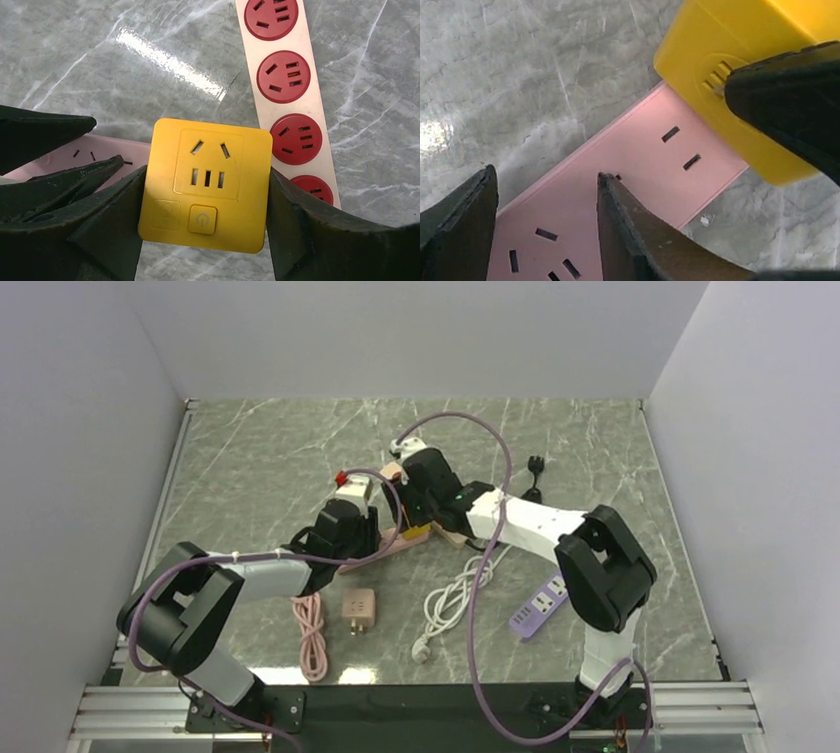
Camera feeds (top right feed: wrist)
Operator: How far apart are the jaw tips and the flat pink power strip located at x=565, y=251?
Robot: roughly 2.5 centimeters
